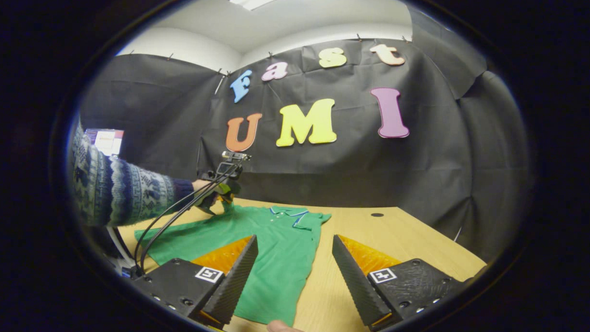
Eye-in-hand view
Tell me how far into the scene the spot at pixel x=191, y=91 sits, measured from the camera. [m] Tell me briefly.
In this image, the depth of the spot at pixel x=191, y=91 is roughly 0.962 m.

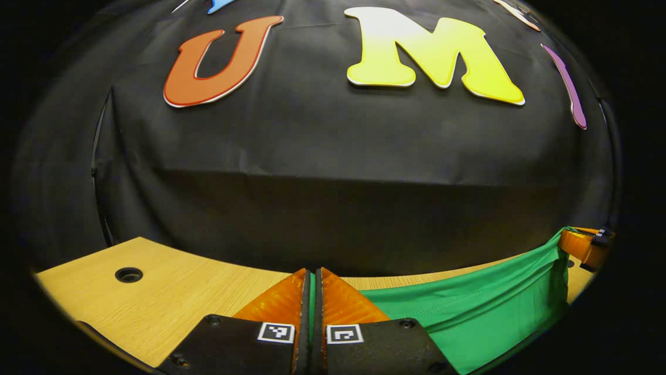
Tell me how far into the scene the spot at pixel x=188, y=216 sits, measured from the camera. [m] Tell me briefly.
In this image, the depth of the spot at pixel x=188, y=216 is roughly 0.266 m.

